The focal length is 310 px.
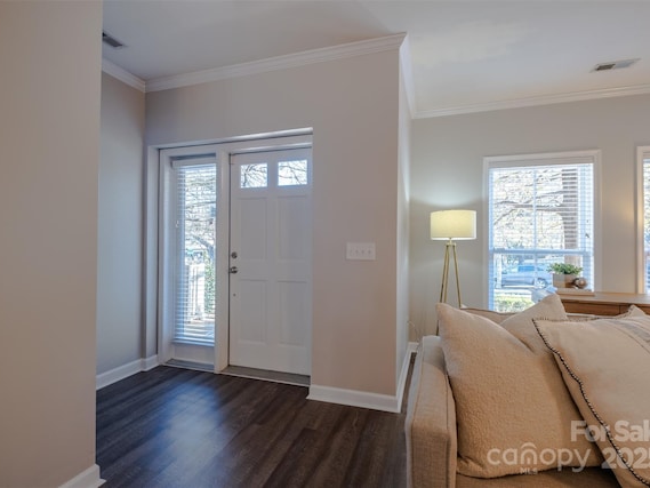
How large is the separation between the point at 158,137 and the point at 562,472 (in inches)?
138

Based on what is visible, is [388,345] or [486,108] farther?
[486,108]

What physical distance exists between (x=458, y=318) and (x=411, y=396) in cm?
32

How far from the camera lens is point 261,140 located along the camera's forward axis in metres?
2.72

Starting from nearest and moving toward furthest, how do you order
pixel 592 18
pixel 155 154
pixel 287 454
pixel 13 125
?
pixel 13 125, pixel 287 454, pixel 592 18, pixel 155 154

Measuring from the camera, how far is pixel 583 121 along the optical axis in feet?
10.1

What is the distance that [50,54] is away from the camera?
1386mm

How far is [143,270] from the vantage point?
117 inches

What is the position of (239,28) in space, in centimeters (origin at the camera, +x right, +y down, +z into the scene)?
(-61, -154, 220)

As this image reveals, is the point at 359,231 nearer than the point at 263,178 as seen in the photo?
Yes

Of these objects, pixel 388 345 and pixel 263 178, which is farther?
pixel 263 178

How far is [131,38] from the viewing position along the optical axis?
232cm

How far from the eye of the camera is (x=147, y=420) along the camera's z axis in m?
2.12

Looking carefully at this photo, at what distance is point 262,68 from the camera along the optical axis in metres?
2.61

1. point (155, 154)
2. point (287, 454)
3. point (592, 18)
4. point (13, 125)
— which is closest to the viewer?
point (13, 125)

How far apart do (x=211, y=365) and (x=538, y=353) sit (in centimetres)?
278

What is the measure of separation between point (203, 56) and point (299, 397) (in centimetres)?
287

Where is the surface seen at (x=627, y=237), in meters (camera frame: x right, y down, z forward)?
(2.89, -0.07, 2.98)

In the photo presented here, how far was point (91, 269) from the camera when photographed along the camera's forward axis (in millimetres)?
1593

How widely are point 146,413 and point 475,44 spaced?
364 cm

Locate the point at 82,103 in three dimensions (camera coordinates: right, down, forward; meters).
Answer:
(-1.20, -0.70, 1.53)

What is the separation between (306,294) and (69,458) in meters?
1.76

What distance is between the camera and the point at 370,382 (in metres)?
2.32
